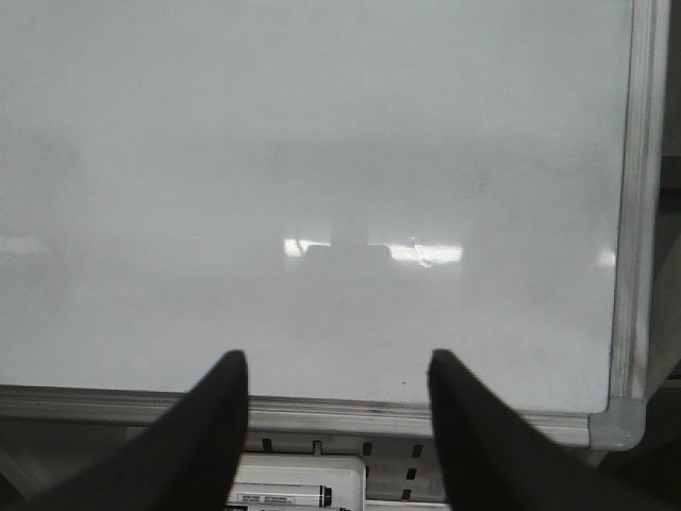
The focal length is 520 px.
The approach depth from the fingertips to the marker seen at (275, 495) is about 21.8 cm.
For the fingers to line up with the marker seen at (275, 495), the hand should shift 5.2 cm to the left.
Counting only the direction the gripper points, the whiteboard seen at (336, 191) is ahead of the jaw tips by 18.7 cm.
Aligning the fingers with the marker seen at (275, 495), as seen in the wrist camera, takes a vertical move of 25.8 cm down.
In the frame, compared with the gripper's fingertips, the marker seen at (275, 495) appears lower.
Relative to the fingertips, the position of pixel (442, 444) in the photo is lower.
